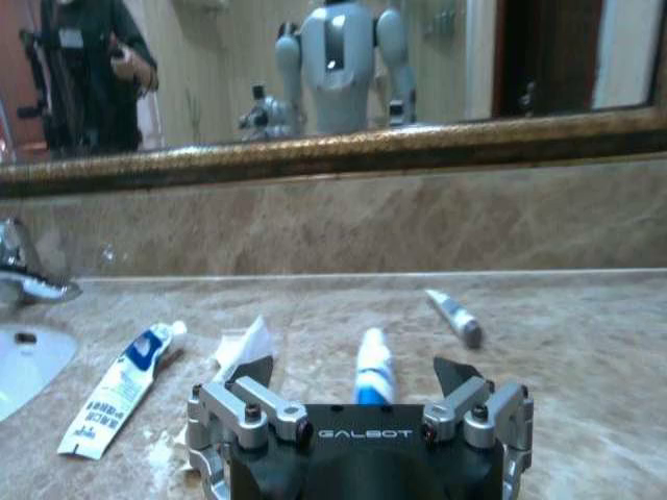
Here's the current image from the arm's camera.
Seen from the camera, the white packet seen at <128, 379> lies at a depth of 14.1 inches.
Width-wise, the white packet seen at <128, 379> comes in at 1.7 inches.
